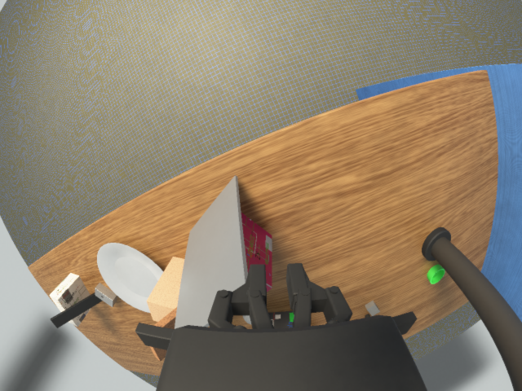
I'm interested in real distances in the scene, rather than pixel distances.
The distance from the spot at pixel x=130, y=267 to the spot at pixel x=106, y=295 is 18.8 cm.
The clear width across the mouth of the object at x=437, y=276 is 4.7 cm.
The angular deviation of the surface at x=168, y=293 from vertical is 0°.
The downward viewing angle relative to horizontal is 69°.
